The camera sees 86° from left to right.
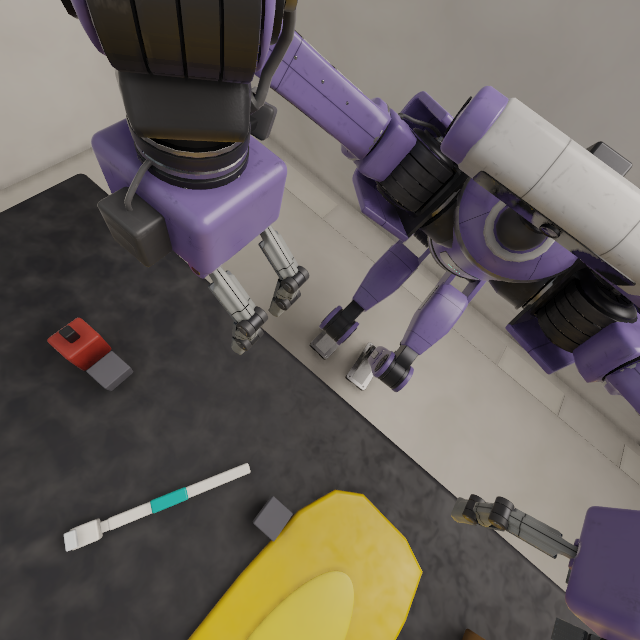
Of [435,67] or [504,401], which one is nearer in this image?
[435,67]

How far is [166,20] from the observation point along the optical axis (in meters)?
0.117

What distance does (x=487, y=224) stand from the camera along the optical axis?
0.515m

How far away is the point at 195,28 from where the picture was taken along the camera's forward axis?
0.397ft

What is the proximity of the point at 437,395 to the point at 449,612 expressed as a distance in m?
1.058

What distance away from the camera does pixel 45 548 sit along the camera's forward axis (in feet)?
1.484

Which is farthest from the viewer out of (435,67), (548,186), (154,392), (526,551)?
(526,551)

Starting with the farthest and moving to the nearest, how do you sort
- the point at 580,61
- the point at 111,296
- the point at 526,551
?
1. the point at 526,551
2. the point at 580,61
3. the point at 111,296

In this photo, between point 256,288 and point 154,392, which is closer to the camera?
point 154,392

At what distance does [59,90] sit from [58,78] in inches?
1.69

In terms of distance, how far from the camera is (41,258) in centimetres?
59.1

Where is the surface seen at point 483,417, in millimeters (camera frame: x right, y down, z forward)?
(751, 448, 1571)

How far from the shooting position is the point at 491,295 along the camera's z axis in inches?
66.37

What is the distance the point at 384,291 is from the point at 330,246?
30.30 inches

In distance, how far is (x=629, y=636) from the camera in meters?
0.203

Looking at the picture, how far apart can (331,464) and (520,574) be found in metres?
0.391

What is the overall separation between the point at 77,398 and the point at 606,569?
0.641 m

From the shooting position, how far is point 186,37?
123 mm

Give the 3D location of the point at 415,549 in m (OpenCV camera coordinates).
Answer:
(0.160, 0.385, 0.574)

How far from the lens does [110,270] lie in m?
0.615

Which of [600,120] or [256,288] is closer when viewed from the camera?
[600,120]

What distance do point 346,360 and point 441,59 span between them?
115.0 cm

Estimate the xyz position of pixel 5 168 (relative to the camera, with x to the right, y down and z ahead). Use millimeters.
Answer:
(-1225, -590, 1332)
